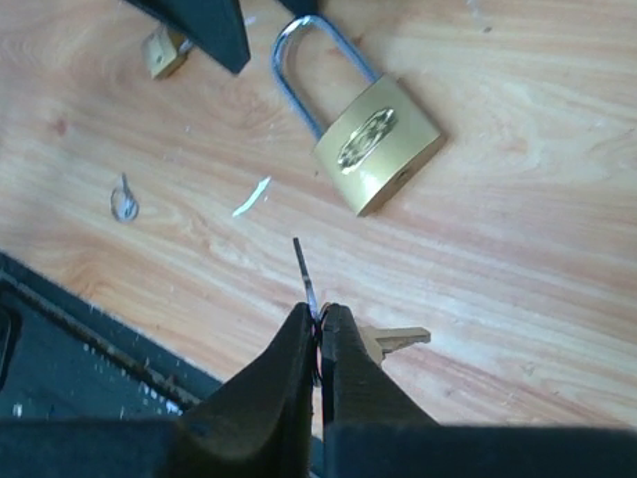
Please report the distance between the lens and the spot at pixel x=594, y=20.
I'd say 24.5 centimetres.
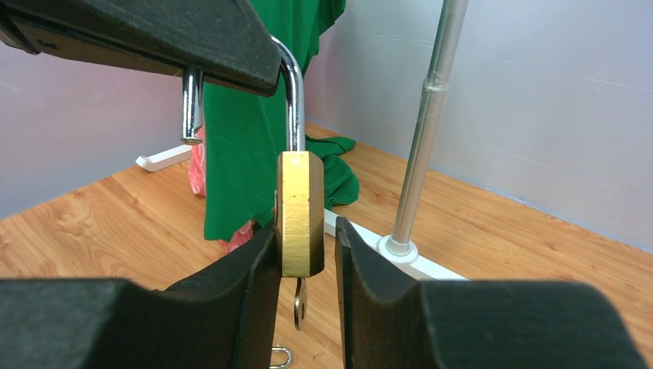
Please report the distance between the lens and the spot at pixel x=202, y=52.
I'd say 9.4 centimetres.
